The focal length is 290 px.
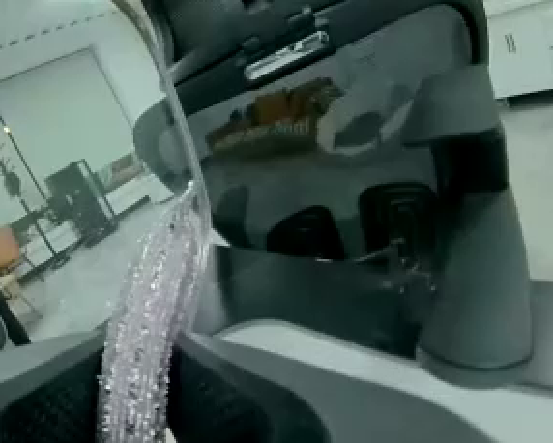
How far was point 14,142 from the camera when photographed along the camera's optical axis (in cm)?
250.2

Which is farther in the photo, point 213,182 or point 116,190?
point 116,190

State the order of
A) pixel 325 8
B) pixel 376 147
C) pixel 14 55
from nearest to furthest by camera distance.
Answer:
pixel 325 8, pixel 376 147, pixel 14 55

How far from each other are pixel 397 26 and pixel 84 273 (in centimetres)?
291.9

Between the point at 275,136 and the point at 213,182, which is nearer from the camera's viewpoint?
the point at 275,136

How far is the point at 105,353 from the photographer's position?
79 mm

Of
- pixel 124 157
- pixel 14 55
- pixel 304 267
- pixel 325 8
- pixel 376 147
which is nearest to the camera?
pixel 325 8

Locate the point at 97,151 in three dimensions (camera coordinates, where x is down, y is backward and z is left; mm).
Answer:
(-968, -3423, 2408)

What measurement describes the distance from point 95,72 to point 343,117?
4321 millimetres

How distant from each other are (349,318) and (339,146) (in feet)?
0.756

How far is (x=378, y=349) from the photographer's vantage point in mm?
253

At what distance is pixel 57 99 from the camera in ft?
9.410

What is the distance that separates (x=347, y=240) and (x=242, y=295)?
26.0 centimetres

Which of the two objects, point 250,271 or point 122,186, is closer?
point 250,271

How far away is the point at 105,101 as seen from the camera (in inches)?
134.78

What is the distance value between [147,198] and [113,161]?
0.755 metres

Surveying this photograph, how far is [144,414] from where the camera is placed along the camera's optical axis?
78 mm

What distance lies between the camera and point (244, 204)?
0.486 m

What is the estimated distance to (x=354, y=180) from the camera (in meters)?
0.469

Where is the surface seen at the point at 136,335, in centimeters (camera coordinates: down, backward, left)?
(3.8, -8.4, 4.2)

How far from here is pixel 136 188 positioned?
3.745 metres

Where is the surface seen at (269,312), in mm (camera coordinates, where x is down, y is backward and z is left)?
(99, -329, 4)

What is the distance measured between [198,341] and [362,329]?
21.7 centimetres
